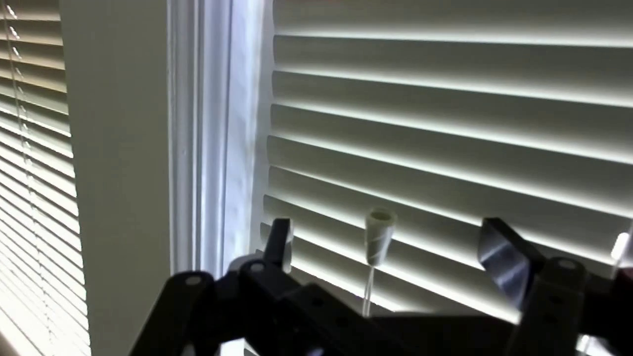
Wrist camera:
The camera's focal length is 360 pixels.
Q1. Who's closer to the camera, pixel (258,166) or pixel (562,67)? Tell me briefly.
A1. Should be pixel (562,67).

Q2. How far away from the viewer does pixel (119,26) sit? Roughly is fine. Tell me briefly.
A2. Somewhere near 23cm.

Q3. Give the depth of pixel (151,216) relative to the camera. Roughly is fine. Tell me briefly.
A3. Roughly 24cm.

